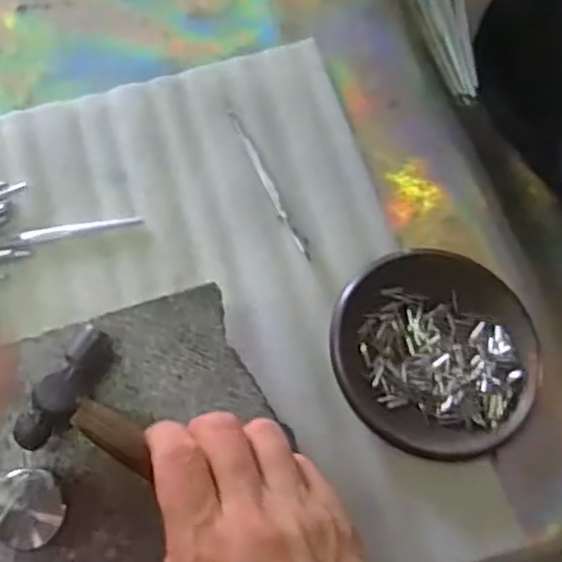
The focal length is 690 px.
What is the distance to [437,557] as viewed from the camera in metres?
0.41

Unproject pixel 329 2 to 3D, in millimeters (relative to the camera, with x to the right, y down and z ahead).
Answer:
(32, -195, 484)

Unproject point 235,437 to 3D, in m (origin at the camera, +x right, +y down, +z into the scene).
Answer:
(-0.021, 0.066, 0.304)

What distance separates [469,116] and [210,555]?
1.119 ft

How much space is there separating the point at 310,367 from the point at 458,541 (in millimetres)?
118

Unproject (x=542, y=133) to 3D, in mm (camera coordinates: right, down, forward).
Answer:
(154, -93, 460)

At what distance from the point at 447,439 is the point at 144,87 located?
27.8cm

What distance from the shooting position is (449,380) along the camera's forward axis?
42.7cm

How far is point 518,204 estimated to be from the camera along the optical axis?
0.49 metres

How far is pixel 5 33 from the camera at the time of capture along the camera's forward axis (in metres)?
0.44

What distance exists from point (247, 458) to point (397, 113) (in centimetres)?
27.2

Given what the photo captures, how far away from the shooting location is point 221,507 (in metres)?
0.28

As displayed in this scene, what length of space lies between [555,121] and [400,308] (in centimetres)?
14.7

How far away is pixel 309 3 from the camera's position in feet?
1.57

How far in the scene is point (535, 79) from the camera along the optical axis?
0.46 meters

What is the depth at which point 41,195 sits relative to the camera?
41.0cm

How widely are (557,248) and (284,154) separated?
7.11 inches

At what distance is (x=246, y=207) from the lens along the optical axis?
436 mm
